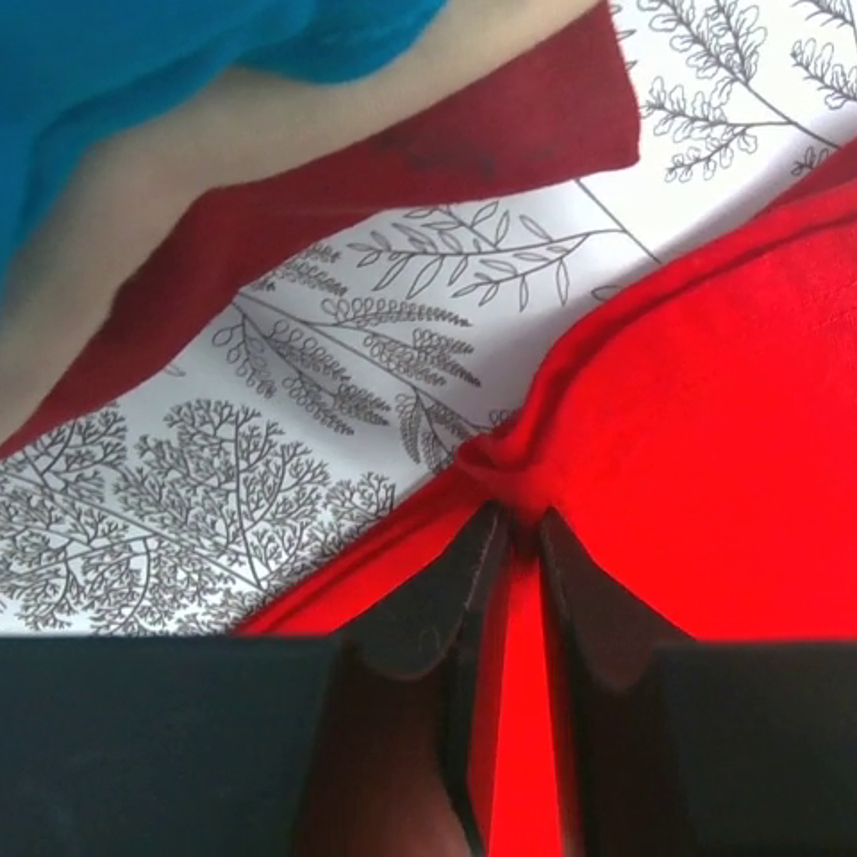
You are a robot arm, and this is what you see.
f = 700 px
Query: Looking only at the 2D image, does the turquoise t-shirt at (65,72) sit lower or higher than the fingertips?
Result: In the 2D image, the turquoise t-shirt at (65,72) appears higher than the fingertips.
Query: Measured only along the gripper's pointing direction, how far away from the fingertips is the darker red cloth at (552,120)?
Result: Around 17 millimeters to go.
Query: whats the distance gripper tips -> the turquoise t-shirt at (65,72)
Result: roughly 114 millimeters
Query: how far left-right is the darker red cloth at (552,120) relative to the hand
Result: Something like 5 millimeters to the right.
